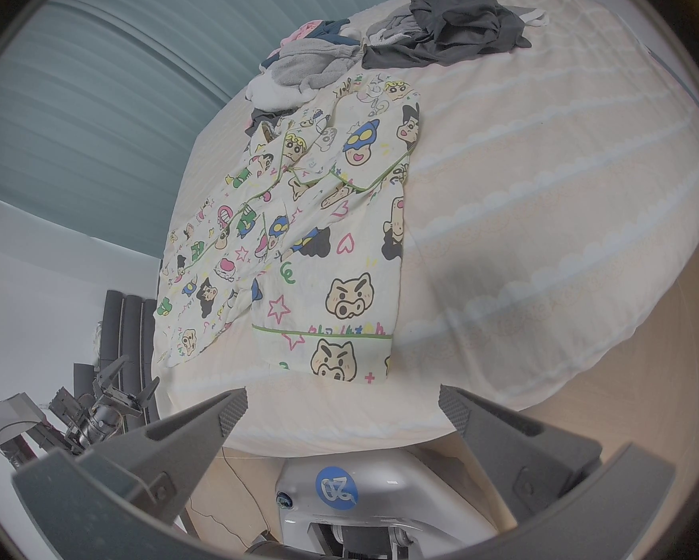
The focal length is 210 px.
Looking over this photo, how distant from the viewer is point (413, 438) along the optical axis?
150 mm

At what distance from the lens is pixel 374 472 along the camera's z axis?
272mm

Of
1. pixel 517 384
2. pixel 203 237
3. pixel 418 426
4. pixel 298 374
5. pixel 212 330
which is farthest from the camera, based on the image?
pixel 203 237

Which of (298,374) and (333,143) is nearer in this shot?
(298,374)

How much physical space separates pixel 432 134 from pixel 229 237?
0.329m

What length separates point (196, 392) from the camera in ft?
0.839

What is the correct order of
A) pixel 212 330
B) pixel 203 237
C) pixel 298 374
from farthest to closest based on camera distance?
pixel 203 237 > pixel 212 330 > pixel 298 374

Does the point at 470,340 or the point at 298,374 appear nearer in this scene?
the point at 470,340

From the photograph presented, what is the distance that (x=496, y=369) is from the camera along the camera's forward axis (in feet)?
0.421

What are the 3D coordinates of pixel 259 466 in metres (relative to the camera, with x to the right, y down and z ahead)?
(-0.382, 0.812, 0.649)

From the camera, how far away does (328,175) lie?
0.232 meters

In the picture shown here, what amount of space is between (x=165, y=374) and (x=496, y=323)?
538mm

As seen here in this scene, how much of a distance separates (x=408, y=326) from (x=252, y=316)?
15.7 cm

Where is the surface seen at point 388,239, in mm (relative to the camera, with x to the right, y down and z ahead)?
(36, -37, 185)

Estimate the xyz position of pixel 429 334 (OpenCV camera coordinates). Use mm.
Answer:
(63, 42, 153)

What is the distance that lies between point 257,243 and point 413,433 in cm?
28.1

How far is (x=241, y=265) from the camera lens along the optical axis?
26.7cm

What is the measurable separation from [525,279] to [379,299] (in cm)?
11.9

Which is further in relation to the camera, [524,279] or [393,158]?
[393,158]

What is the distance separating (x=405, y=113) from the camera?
0.185 metres

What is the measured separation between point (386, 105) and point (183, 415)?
12.69 inches

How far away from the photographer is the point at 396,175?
195 mm

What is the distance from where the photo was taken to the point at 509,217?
14.6 centimetres
